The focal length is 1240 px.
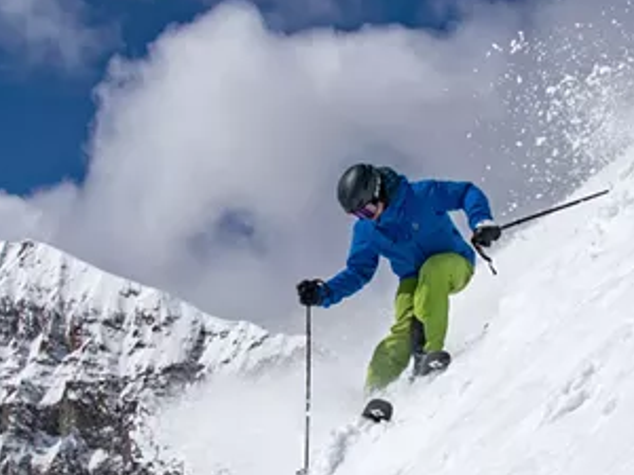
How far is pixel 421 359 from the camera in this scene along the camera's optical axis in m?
11.7

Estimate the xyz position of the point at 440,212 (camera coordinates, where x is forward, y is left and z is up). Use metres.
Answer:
(12.68, -1.24, 0.25)

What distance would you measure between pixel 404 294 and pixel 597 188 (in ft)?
12.4

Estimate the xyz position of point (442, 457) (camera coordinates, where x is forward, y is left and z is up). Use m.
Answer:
(8.03, -0.80, -1.40)

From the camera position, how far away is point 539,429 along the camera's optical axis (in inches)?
281

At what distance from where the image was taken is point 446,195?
12.7 metres

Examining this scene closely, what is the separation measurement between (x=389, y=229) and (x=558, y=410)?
562 centimetres

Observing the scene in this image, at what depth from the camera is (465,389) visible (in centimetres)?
945

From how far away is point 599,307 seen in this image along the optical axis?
874cm

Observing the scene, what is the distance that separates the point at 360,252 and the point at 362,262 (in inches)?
7.5

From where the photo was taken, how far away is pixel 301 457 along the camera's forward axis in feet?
44.1

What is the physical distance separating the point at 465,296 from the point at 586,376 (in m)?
8.84

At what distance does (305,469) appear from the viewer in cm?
1149

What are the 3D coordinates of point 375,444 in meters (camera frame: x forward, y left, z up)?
(9.87, -0.45, -1.63)

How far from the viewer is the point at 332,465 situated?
34.2ft

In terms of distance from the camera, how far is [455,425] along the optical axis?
863 cm
